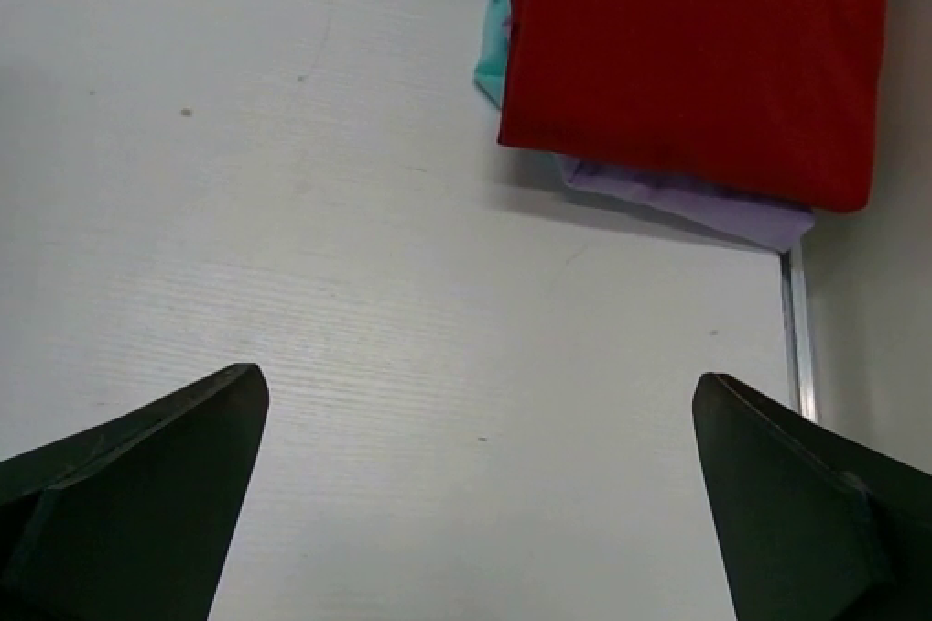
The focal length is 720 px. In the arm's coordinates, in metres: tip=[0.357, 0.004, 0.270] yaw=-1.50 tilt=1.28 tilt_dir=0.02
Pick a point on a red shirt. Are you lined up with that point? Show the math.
Red shirt: at (700, 17)
Spot straight below the gripper: (416, 521)
Gap right in the picture ≈ 0.147 m
Gap up in the picture ≈ 0.280 m
Picture right, in the arm's axes = (cos(yaw), sin(yaw)) = (cos(-1.50), sin(-1.50)) = (0.071, -0.997)
Picture up, in the arm's axes = (-sin(yaw), cos(yaw)) = (0.997, 0.071)
Move = gap right · picture right + gap up · picture up = 0.147 · (0.071, -0.997) + 0.280 · (0.997, 0.071) = (0.290, -0.127) m
Goal = tip + move = (0.357, 0.004) + (0.290, -0.127) = (0.647, -0.123) m
Distance to move = √(0.290² + (-0.127)²) = 0.317 m
Lined up (within 0.02 m)? 0.317 ≥ 0.02, so no
